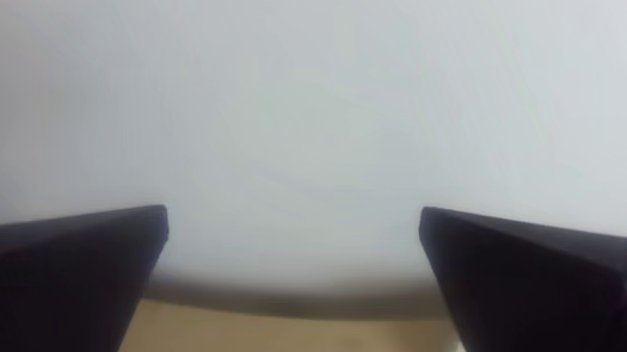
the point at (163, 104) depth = 55.1 cm.
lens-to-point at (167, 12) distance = 48.0 cm.
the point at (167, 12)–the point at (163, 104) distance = 13.4 cm.
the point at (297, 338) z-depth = 53.3 cm.
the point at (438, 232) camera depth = 10.2 cm.
